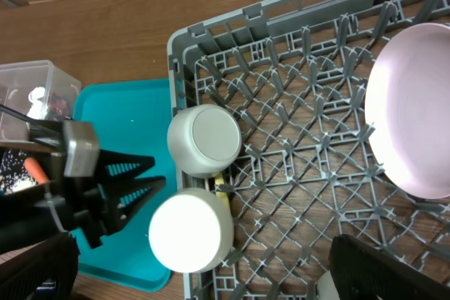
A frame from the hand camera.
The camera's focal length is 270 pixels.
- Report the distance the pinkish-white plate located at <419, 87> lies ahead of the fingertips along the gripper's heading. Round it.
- 10 inches
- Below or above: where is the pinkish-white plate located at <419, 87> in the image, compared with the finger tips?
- above
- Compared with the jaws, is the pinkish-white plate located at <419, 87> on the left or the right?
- right
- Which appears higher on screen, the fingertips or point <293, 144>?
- point <293, 144>
